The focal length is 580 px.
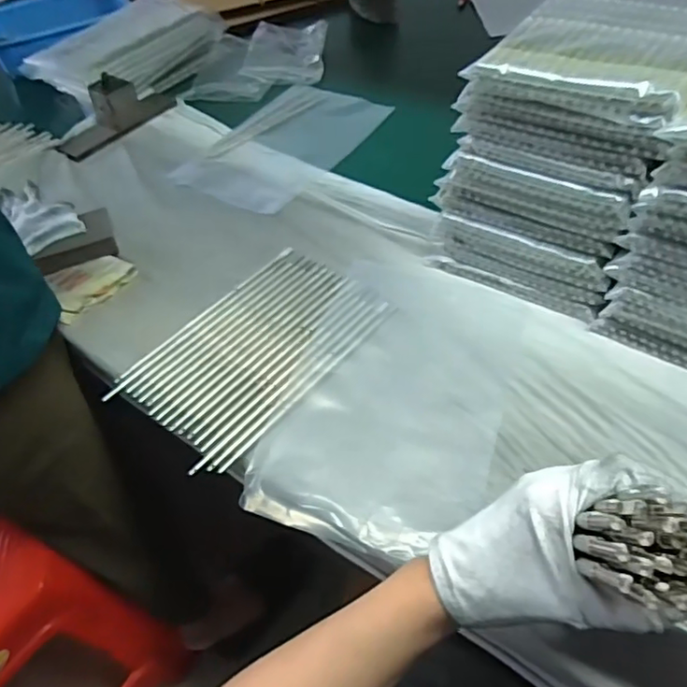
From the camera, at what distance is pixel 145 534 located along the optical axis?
2.688 feet

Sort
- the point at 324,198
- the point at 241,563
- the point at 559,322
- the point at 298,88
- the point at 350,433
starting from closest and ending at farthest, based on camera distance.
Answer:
the point at 350,433
the point at 559,322
the point at 324,198
the point at 298,88
the point at 241,563

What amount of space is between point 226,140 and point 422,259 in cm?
40.5

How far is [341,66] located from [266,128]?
0.48 metres

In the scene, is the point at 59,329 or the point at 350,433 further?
the point at 59,329

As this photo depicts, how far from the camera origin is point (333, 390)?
54.5cm

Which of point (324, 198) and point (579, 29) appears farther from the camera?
point (324, 198)

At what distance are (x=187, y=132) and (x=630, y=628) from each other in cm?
88.0

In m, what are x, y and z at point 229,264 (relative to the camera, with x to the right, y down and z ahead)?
(-0.143, -0.097, 0.714)

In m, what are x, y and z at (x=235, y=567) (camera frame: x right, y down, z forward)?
(-0.213, 0.440, 1.102)

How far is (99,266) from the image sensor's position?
67.9 cm

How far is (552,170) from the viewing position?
547 mm

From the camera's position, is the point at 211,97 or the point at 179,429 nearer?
the point at 179,429

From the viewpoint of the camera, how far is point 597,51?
52.4 cm

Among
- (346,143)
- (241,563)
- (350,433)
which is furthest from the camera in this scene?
(241,563)

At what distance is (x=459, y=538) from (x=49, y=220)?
0.62 meters

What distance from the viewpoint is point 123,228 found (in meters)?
0.72

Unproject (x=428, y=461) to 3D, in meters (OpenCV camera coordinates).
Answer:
(0.073, 0.102, 0.499)

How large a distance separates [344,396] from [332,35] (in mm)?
989

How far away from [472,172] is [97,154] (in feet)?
1.98

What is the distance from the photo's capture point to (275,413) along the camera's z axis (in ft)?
1.72

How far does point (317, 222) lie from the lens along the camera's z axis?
747mm

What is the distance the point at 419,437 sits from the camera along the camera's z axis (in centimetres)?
51.5
